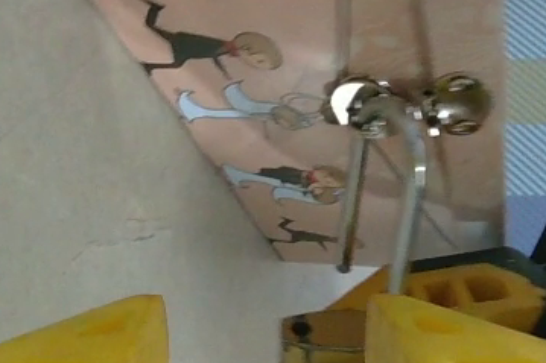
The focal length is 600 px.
The distance from the fingertips to the padlock at pixel <323, 357> is fifty millimetres.
